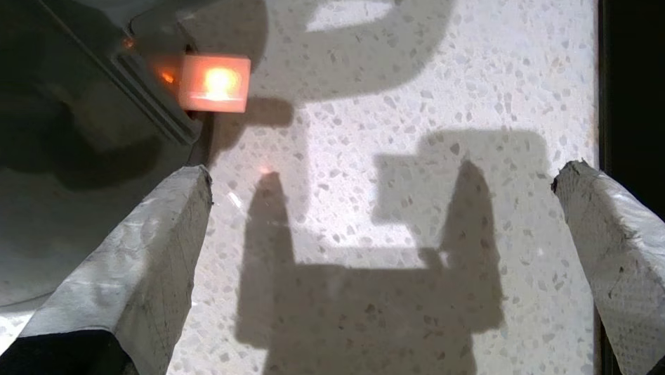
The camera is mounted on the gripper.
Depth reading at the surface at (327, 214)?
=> 180 mm.
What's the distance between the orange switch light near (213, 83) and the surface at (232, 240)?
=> 62 mm.
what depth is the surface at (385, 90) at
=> 195 mm.
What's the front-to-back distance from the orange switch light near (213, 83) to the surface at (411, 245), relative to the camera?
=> 29 mm.
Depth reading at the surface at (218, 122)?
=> 192 mm.
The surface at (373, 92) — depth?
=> 195 mm.
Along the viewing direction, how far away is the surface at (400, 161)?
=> 185 mm.
